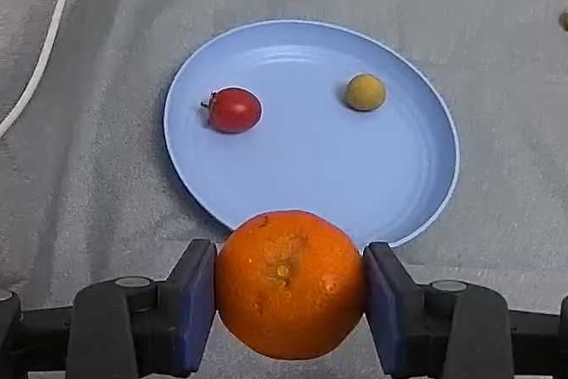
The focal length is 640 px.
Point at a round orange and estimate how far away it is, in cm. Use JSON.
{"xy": [290, 283], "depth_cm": 12.8}
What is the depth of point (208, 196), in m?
0.386
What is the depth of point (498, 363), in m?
0.077
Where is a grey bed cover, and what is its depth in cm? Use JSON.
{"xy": [525, 215], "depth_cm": 42.4}
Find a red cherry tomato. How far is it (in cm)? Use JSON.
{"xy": [233, 109], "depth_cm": 41.3}
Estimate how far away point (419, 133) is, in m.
0.448
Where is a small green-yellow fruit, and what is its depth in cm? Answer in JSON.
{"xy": [365, 92], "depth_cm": 44.9}
